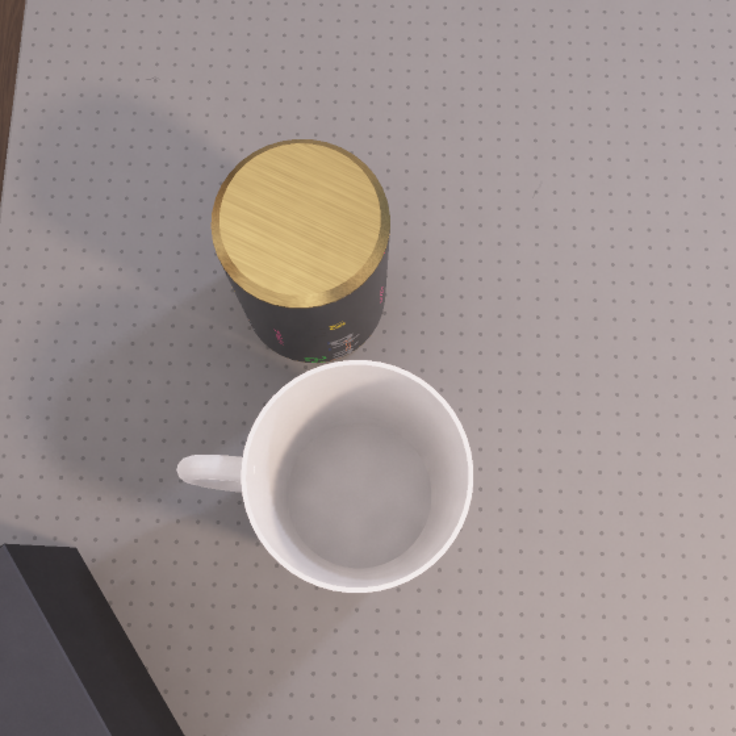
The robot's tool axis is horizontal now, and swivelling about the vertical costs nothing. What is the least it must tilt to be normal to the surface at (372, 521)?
90 degrees
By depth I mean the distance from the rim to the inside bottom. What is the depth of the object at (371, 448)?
108 mm
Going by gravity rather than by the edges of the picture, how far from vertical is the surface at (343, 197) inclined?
90 degrees
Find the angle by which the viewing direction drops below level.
78 degrees
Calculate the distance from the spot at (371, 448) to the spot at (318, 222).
133 mm
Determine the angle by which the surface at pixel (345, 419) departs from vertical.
6 degrees
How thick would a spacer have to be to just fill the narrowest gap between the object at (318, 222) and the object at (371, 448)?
26 mm
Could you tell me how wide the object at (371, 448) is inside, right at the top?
84 mm
